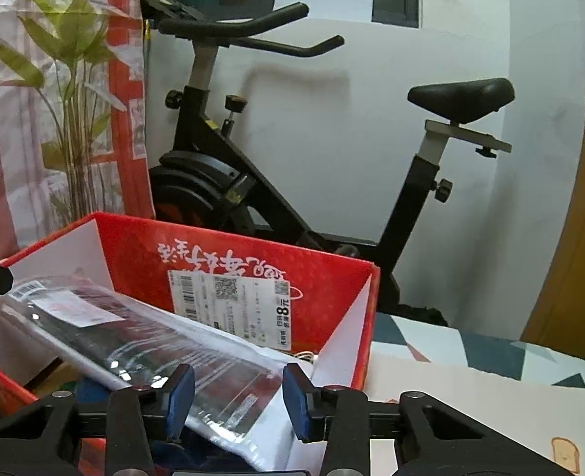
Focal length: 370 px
Input: which of the plant and the surface at (365,162) does the camera see from farther away
Output: The surface at (365,162)
Input: Locate the box and estimate the distance from the camera (inches).
Output: (236,257), 12.7 in
Input: camera to the surface at (173,79) distance pls
Output: 42.4 in
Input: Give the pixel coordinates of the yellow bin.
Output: I don't see a yellow bin.
